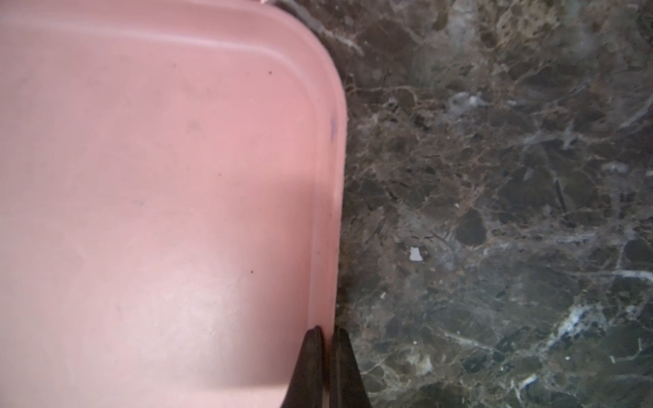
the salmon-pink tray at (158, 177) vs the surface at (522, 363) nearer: the salmon-pink tray at (158, 177)
